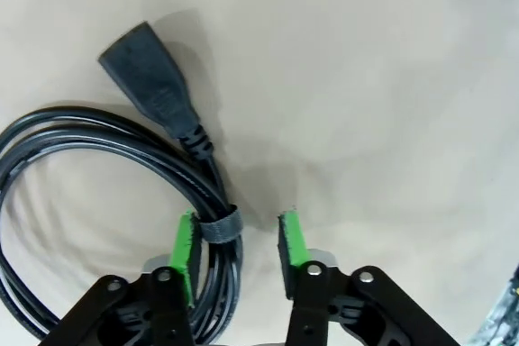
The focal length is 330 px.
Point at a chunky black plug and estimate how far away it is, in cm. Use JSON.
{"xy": [138, 61], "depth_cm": 11.1}
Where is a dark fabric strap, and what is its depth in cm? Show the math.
Position in the image: (220, 232)
Edges: (204, 237), (240, 220)
Size in the image = √((240 − 204)² + (237 − 220)²) = 40 px
Actual size ≈ 1.8 cm
Depth = focal length × actual size ÷ size in the image = 330 × 1.8 ÷ 40 = 14.8 cm
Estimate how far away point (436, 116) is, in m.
0.14
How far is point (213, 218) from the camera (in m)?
0.14
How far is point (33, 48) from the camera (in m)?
0.12
